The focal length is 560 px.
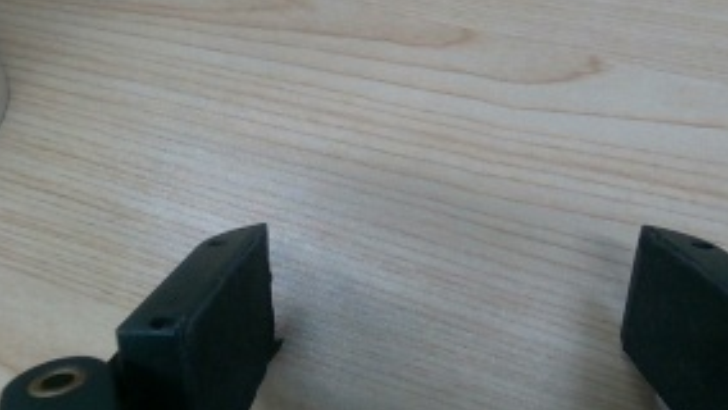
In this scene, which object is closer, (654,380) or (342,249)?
(654,380)

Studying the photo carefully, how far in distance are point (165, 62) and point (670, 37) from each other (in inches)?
5.12

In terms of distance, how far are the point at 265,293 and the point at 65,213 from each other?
61 mm

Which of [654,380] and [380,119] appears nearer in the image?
[654,380]

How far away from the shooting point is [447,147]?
5.01 inches

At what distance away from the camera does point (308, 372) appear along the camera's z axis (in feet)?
0.33

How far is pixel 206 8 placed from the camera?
15.8 centimetres

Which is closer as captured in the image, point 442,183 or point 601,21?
point 442,183

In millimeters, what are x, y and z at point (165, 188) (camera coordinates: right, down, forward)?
(-43, -3, 125)

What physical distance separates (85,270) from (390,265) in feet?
0.20

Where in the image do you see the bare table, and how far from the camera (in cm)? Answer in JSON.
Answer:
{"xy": [467, 98], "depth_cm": 13.5}

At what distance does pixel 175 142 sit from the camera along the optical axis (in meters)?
0.13

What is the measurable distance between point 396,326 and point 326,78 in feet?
0.22

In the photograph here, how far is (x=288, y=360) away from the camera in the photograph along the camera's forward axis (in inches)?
4.04

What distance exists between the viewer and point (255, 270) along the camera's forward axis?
85 millimetres

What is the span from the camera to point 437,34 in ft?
0.48

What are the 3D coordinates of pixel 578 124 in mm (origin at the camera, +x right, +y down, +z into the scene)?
(50, -19, 129)

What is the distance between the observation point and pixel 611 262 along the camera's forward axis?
10.9 centimetres
